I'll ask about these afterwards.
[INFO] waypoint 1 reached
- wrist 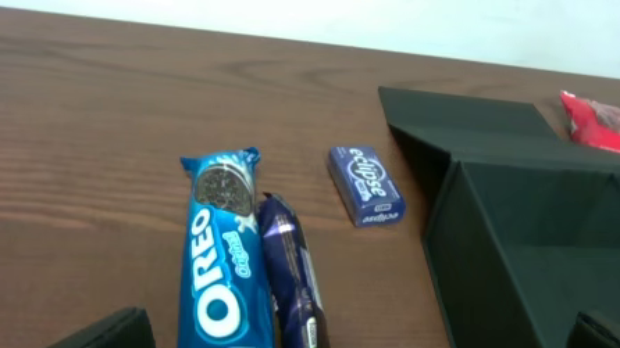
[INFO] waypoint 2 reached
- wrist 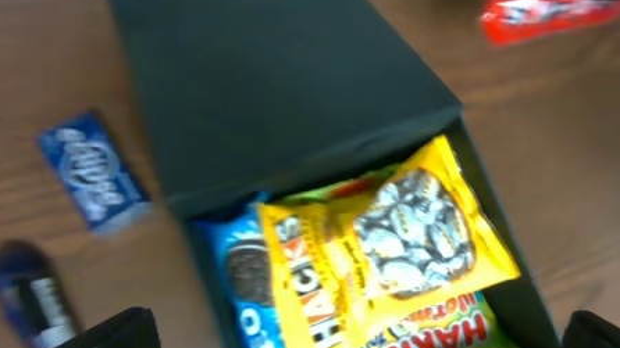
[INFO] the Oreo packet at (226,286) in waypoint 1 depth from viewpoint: 23.7 cm
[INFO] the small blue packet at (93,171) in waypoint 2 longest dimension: 7.8 cm
